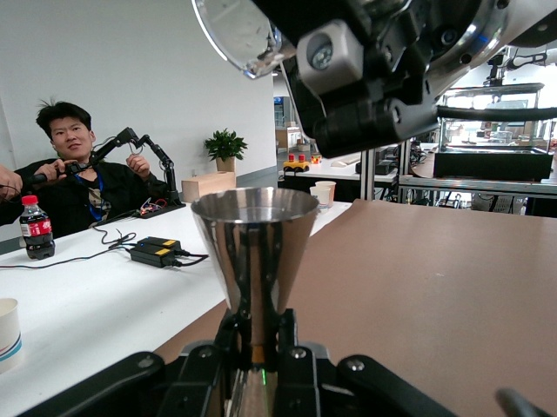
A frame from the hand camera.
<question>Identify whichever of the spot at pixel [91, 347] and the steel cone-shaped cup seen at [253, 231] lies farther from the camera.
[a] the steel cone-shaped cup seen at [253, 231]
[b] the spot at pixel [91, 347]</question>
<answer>b</answer>
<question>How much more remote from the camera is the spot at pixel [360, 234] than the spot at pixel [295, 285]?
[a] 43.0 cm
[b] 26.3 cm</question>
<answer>b</answer>
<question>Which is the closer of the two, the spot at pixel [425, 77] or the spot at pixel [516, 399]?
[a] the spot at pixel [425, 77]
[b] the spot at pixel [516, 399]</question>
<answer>a</answer>
